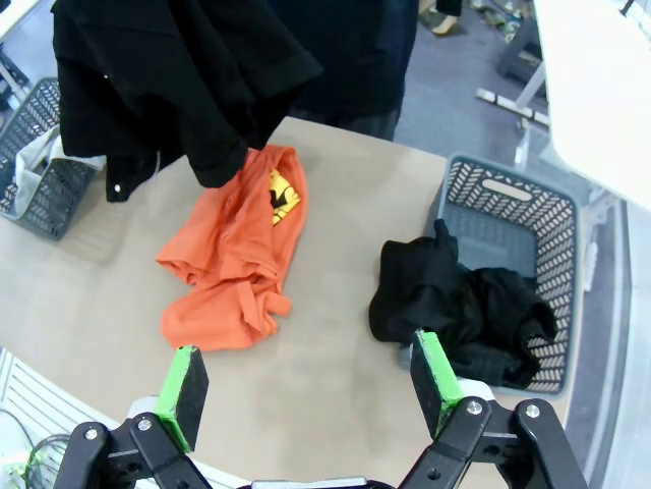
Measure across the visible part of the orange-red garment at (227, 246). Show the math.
True size: about 17.7 cm
Endpoints: (173, 237), (291, 257)
Apparent size = sqrt((291 - 173)^2 + (257 - 237)^2) = 120 px
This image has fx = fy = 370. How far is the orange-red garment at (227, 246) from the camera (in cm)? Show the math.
Depth = focal length * true size / apparent size = 370 * 17.7 / 120 = 54.6 cm
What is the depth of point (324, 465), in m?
0.46
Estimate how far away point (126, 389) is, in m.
0.49
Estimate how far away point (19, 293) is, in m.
0.53
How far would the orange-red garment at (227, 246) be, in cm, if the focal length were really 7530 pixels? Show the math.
Depth = focal length * true size / apparent size = 7530 * 17.7 / 120 = 1110.7 cm
